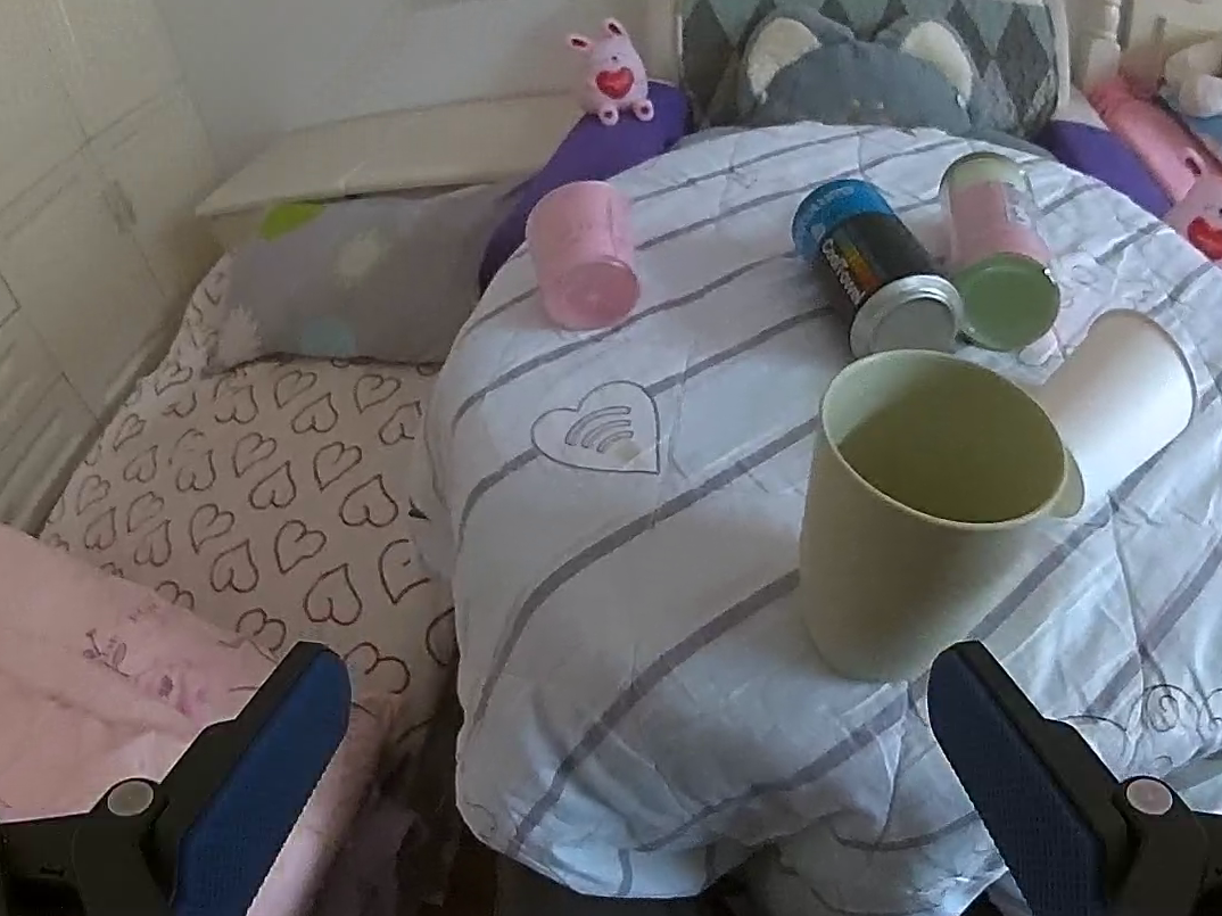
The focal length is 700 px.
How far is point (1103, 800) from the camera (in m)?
0.063
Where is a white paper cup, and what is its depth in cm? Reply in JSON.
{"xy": [1120, 398], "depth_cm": 25.5}
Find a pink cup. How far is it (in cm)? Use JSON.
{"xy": [583, 249], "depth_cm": 38.0}
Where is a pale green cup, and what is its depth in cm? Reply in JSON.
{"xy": [936, 460], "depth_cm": 23.5}
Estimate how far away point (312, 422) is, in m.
1.058
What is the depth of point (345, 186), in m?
1.283
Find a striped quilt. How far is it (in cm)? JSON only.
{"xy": [659, 732], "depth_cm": 27.1}
